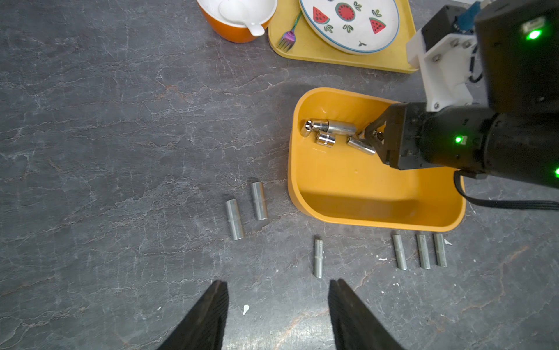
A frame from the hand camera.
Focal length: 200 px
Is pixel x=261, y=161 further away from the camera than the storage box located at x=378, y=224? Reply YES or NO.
YES
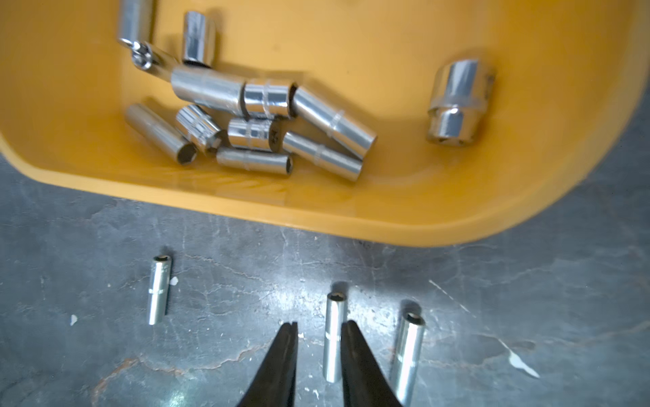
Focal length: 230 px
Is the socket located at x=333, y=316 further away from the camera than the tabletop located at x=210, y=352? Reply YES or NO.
NO
